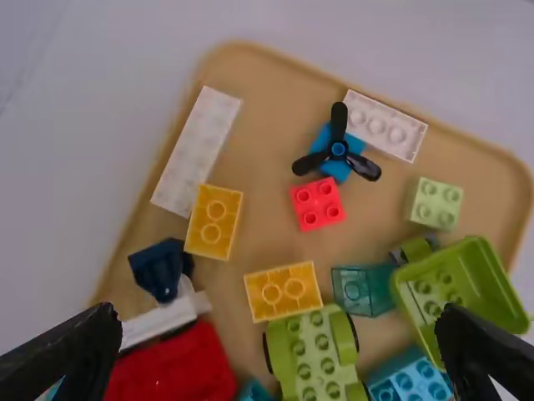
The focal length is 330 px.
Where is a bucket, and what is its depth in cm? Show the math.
Position in the image: (467, 280)
Edges: (411, 323), (509, 279)
Size in the image = sqrt((509 - 411)**2 + (323 - 279)**2) = 107 px
Real size ~ 6.6 cm
Depth = focal length * real size / size in the image = 330 * 6.6 / 107 = 20.4 cm
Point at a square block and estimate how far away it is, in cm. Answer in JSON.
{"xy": [318, 204], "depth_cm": 22.7}
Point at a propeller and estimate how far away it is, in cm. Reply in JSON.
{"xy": [339, 149], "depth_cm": 22.4}
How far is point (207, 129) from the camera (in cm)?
24.3
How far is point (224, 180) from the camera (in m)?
0.250
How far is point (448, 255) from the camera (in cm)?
20.8
